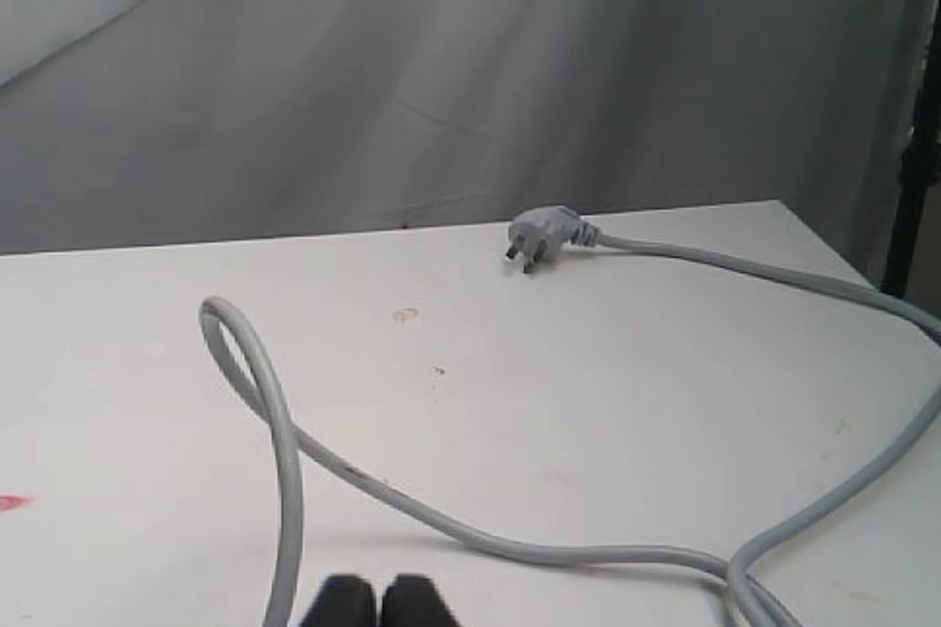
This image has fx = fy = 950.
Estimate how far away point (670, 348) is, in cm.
52.8
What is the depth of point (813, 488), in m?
0.423
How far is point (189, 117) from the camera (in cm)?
92.0
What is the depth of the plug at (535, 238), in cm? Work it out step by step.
Physical span ≈ 5.4 cm
Endpoints: (508, 249), (584, 219)
Span in pixels = sqrt((584 - 508)^2 + (249 - 219)^2) = 82 px
Distance = focal length * physical span / span in pixels = 950 * 5.4 / 82 = 62.6 cm
